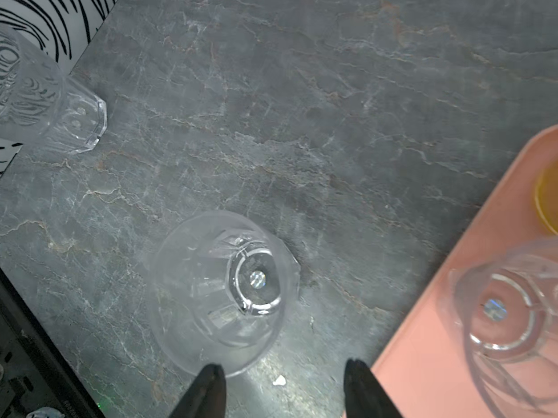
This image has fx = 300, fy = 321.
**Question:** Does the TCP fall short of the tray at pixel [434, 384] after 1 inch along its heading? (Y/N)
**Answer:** Y

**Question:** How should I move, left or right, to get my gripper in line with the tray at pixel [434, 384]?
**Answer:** Relative to the end effector, the tray at pixel [434, 384] falls on the right.

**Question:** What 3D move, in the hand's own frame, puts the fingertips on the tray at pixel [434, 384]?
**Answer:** The fingertips will meet the tray at pixel [434, 384] after a gripper-frame move of 106 mm to the right, 108 mm down and 69 mm forward.

